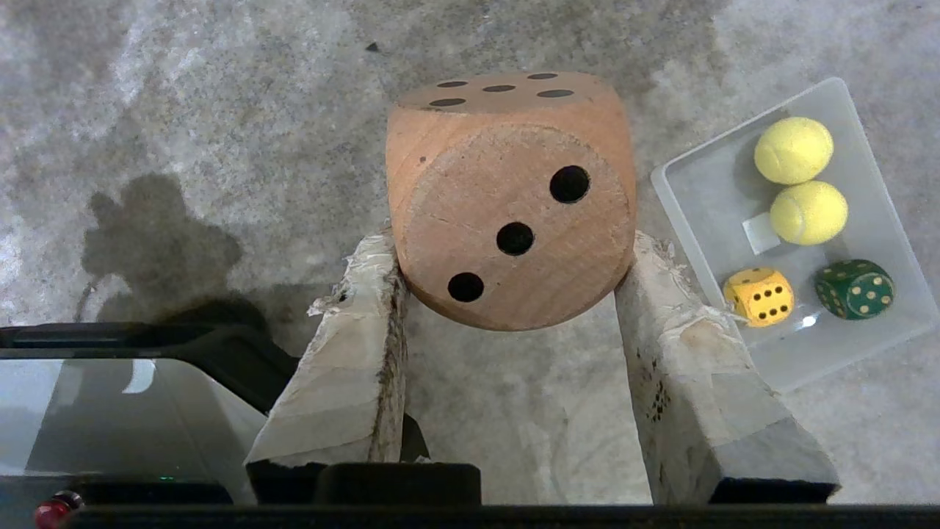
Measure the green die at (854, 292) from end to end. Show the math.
Actual size ≈ 6.4 cm
Edges: (851, 259), (858, 320)
Size in the image = √((858 - 851)² + (320 - 259)²) = 61 px
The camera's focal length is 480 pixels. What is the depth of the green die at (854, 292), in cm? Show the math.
Depth = focal length · actual size / size in the image = 480 · 6.4 / 61 = 50.4 cm
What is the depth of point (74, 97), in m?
0.548
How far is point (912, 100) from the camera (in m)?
0.488
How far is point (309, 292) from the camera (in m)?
0.572
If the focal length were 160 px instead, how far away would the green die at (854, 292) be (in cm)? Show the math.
Depth = focal length · actual size / size in the image = 160 · 6.4 / 61 = 16.8 cm
